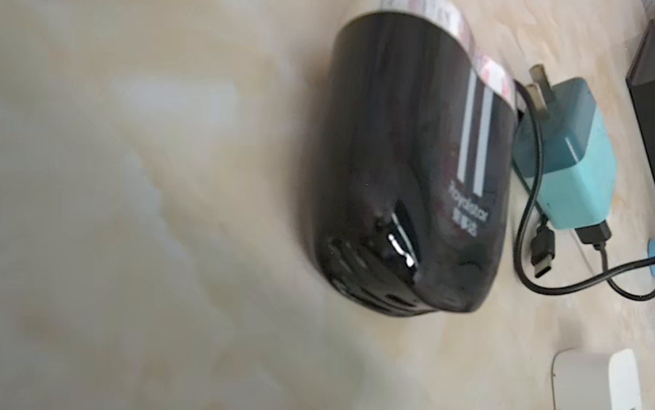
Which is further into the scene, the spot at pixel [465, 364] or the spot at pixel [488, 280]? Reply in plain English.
The spot at pixel [465, 364], I'd say.
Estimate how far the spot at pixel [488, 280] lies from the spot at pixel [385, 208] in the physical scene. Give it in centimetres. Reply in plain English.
About 3.4 cm apart.
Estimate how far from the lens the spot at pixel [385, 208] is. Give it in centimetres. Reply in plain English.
Depth: 9.8 cm.
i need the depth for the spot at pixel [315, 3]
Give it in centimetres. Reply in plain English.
It's 13.4 cm away.
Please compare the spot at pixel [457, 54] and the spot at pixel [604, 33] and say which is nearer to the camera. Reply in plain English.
The spot at pixel [457, 54], it seems.
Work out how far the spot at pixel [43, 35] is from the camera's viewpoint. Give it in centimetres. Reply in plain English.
Estimated at 9.2 cm.
